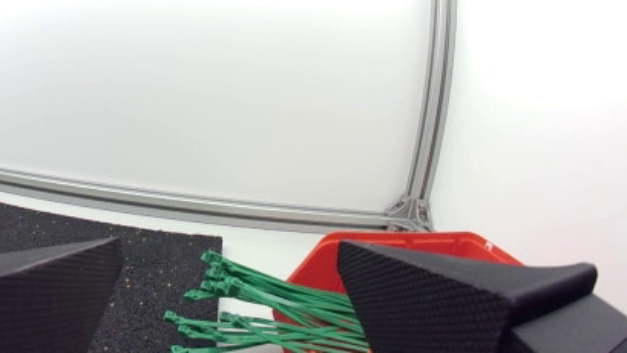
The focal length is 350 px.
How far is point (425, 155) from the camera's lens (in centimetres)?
65.7

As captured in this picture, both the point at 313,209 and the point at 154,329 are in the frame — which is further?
the point at 313,209

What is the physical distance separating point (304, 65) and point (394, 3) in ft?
0.736

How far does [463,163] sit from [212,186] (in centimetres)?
45.7

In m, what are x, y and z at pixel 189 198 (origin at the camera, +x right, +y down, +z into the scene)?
(-0.218, 0.041, 0.588)

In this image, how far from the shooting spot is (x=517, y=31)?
1.421 feet

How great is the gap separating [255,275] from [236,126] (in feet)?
1.202

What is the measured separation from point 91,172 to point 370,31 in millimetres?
595

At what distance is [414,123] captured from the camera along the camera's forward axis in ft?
2.218

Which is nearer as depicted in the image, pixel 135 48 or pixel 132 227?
pixel 132 227

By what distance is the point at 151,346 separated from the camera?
263mm

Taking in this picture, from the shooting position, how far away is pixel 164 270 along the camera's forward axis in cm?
38.8

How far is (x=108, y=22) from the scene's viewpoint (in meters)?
0.500

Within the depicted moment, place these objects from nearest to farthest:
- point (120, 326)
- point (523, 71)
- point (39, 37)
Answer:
1. point (120, 326)
2. point (523, 71)
3. point (39, 37)

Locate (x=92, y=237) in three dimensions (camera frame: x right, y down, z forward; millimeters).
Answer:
(-305, 91, 414)

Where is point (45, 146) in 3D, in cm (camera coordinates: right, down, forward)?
(-51.1, -5.4, 52.6)

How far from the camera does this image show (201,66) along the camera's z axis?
564 millimetres

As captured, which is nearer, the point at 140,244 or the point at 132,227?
the point at 140,244

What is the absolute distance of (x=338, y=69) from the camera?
0.618 m

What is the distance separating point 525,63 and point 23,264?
0.562 metres

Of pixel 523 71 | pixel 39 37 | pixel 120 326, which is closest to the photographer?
pixel 120 326

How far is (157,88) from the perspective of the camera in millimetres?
554

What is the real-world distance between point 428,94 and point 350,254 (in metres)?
0.597
